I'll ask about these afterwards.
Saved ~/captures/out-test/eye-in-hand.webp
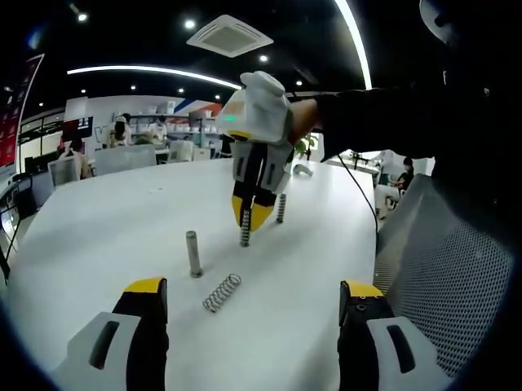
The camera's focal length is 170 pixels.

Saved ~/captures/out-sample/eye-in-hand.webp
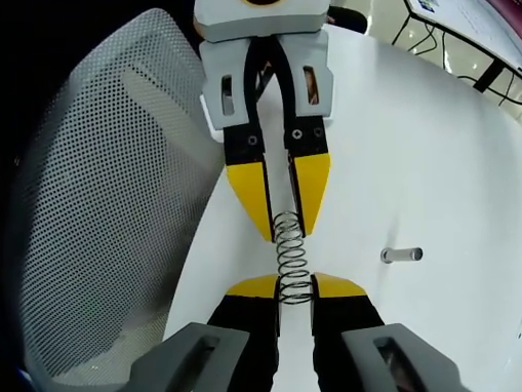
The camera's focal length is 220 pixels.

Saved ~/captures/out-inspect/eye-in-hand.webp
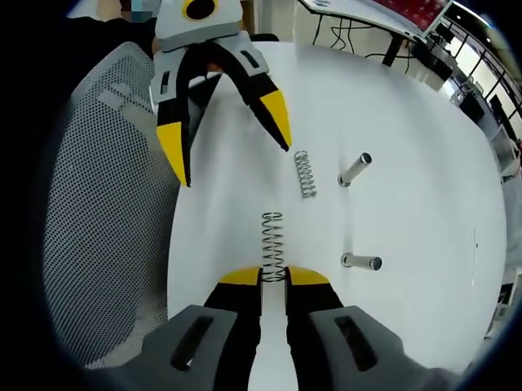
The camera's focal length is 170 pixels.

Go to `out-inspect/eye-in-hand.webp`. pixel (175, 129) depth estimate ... 10.6 cm
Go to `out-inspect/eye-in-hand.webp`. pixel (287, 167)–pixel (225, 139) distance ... 8.9 cm
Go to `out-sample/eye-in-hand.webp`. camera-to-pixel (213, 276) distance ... 20.4 cm
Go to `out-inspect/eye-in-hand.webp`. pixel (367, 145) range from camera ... 20.7 cm
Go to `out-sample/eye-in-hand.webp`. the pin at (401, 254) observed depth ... 15.3 cm
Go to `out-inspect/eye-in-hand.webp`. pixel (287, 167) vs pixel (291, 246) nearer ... Pixel (291, 246)
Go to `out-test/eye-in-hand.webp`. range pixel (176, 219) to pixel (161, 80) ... 491.3 cm
